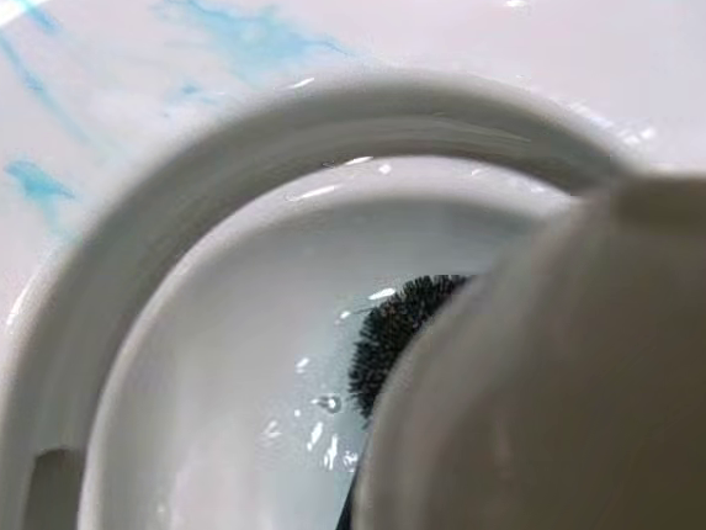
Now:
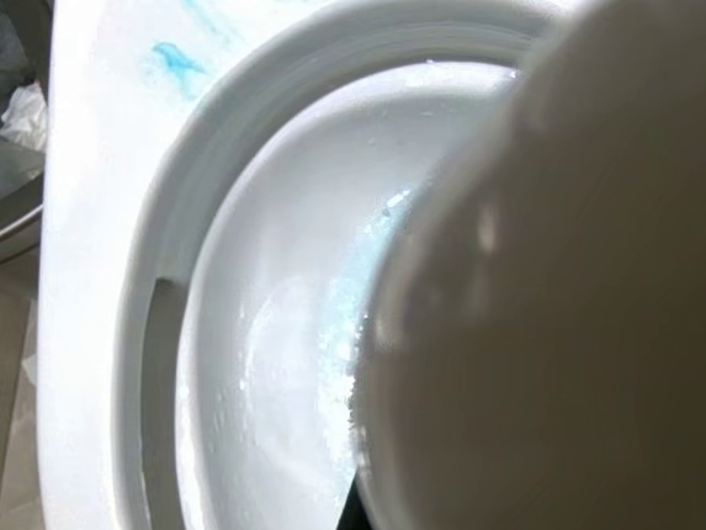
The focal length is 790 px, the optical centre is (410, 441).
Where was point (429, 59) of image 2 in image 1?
[374, 154]
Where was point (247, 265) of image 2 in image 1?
[161, 411]
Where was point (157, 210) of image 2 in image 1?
[24, 374]
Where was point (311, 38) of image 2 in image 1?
[216, 143]
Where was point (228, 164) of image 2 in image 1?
[124, 298]
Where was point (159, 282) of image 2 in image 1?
[41, 457]
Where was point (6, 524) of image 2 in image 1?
out of view
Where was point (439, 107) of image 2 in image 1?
[390, 208]
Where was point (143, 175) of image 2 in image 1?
[2, 331]
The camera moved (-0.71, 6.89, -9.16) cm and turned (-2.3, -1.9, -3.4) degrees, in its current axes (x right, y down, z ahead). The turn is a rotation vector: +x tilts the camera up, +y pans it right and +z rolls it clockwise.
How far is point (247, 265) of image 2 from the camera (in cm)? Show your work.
Match in image 1: (161, 411)
Lens distortion: small
With the camera's turn undone = (161, 411) rotated by (2.3, 1.9, 3.4) degrees = (192, 366)
Disparity in y = 366 - 265 = 101 px
Pixels from centre = 366 - 441 = -75 px
Depth = (focal length * move down - pixels from centre * move ahead) / disparity = (790 * 6.89 - (-75) * (-9.16)) / 101 = (5443.1 - 687) / 101 = 4756.1 / 101 = 47.1 cm
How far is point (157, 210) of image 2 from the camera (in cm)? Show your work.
Match in image 1: (24, 374)
Lens distortion: small
With the camera's turn undone = (24, 374) rotated by (2.3, 1.9, 3.4) degrees = (60, 321)
Disparity in y = 321 - 210 = 111 px
Pixels from centre = 321 - 441 = -120 px
Depth = (focal length * move down - pixels from centre * move ahead) / disparity = (790 * 6.89 - (-120) * (-9.16)) / 111 = (5443.1 - 1099.2) / 111 = 4343.9 / 111 = 39.1 cm
